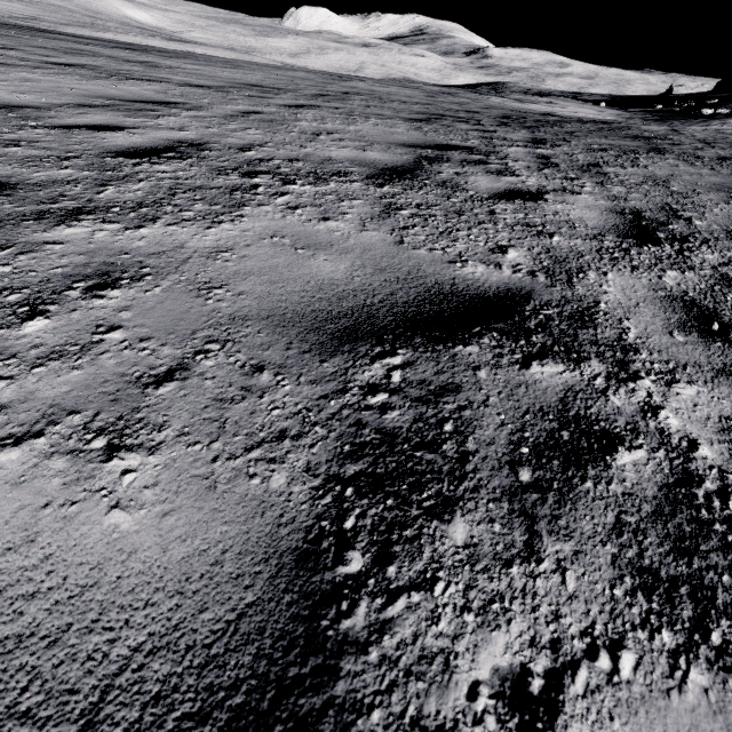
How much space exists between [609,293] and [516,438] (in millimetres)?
1377

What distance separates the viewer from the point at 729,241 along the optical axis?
9.54 feet

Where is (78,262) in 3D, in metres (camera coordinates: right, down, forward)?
(-1.31, -0.47, 1.67)

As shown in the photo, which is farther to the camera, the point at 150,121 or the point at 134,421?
the point at 150,121

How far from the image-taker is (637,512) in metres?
1.01

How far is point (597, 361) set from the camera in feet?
5.00

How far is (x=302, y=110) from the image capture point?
592cm

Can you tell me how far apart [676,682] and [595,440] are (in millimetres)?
615

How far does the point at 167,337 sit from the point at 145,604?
2.91 feet

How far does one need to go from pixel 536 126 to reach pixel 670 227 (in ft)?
21.8

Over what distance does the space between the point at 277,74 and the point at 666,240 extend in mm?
12027

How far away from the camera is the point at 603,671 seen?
730 mm

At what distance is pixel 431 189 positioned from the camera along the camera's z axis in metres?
3.21

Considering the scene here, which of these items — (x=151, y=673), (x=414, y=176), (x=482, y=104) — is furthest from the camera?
(x=482, y=104)

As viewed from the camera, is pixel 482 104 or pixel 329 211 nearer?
pixel 329 211

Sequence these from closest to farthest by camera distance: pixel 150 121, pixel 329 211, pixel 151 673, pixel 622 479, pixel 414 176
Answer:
pixel 151 673
pixel 622 479
pixel 329 211
pixel 414 176
pixel 150 121

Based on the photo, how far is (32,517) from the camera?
83 cm

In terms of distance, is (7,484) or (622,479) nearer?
(7,484)

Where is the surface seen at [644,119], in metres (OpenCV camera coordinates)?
(17.22, -15.24, 22.62)

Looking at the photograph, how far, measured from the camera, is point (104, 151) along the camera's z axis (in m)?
3.00

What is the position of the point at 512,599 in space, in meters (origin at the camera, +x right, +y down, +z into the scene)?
(0.33, 0.52, 0.81)

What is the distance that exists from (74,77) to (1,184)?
522 centimetres

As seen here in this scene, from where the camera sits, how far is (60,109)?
4.03m
